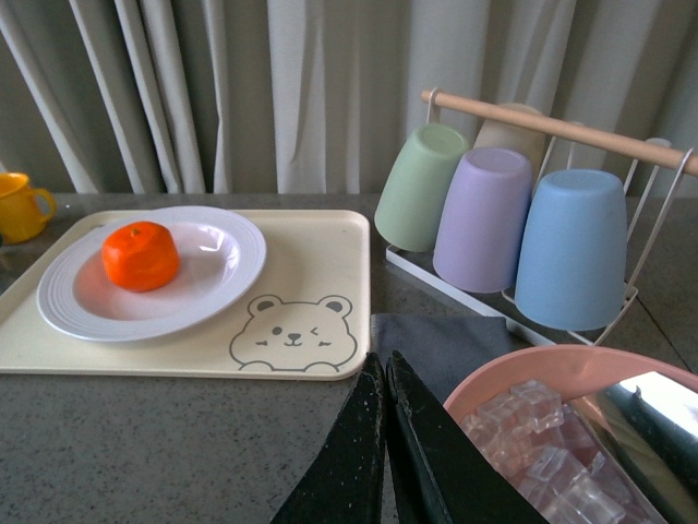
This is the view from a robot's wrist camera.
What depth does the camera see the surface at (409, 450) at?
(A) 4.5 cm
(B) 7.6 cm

B

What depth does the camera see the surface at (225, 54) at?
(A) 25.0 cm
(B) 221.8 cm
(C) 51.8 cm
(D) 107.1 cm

C

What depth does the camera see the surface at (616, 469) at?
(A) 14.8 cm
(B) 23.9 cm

B

